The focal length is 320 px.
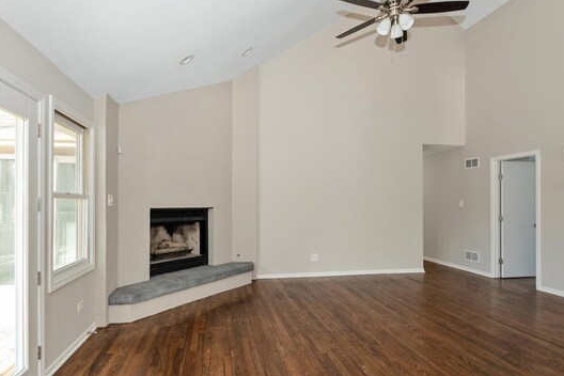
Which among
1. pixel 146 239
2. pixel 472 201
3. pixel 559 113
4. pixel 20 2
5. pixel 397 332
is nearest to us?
pixel 20 2

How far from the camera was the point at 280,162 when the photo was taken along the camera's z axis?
214 inches

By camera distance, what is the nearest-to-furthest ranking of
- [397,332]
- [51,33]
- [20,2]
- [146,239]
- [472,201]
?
[20,2], [51,33], [397,332], [146,239], [472,201]

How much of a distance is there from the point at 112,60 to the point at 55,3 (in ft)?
2.74

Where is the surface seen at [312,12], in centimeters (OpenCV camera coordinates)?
(41, -239, 453)

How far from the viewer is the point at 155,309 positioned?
139 inches

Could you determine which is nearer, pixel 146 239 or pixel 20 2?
pixel 20 2

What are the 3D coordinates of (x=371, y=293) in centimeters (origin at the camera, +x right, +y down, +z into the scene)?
(123, 147, 449)

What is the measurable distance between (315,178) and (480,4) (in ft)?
12.9

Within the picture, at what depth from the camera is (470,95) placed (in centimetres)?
607

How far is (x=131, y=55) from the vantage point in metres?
2.76

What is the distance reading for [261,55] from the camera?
4889 mm

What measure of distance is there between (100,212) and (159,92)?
1670mm

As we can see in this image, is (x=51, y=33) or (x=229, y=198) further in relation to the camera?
(x=229, y=198)

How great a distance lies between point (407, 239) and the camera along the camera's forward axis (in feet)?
19.1

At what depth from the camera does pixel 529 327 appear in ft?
10.8

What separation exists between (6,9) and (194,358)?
2587 mm

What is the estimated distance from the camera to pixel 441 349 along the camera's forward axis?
2.75 meters

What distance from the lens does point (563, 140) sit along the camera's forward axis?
4.51m

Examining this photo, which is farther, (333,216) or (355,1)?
(333,216)

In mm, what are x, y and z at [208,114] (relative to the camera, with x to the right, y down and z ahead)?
(-1066, -1056, 4710)

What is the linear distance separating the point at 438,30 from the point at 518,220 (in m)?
3.64

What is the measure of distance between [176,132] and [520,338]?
14.3 feet
